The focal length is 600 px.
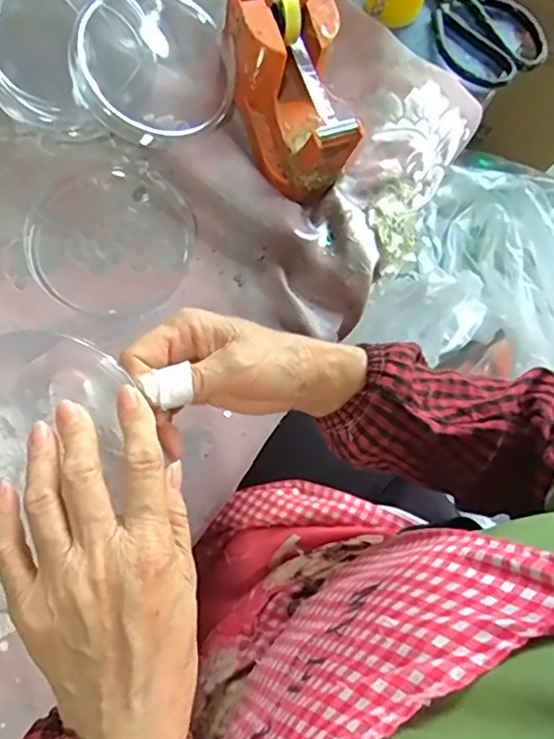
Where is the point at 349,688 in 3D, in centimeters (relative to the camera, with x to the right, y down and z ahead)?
(2.8, 12.5, 24.3)

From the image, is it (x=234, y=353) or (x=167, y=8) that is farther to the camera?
(x=167, y=8)

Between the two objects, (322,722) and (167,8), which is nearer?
(322,722)

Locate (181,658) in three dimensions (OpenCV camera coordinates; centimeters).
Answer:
(-4.0, 12.0, 25.0)

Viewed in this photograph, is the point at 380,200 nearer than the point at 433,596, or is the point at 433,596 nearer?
the point at 433,596

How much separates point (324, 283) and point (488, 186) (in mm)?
530

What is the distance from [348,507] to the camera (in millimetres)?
488

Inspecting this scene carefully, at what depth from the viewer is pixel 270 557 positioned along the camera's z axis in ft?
1.609

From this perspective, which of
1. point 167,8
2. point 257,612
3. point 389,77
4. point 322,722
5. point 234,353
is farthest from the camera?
point 389,77

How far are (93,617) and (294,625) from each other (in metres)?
0.152

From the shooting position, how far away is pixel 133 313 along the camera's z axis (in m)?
0.446

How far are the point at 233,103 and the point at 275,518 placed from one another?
0.348 metres

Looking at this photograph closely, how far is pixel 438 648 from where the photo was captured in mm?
234

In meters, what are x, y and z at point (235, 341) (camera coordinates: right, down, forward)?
(-0.023, -0.015, 0.312)

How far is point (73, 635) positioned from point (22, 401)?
0.227 m

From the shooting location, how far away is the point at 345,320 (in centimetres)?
47.5

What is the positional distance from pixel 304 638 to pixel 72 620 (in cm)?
13.5

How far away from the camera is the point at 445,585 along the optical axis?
26.2cm

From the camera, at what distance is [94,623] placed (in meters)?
0.237

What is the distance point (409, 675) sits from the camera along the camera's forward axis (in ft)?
0.757

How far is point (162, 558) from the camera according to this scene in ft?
0.803

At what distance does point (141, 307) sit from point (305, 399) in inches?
6.68

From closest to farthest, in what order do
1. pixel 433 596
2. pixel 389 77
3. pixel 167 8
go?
pixel 433 596
pixel 167 8
pixel 389 77
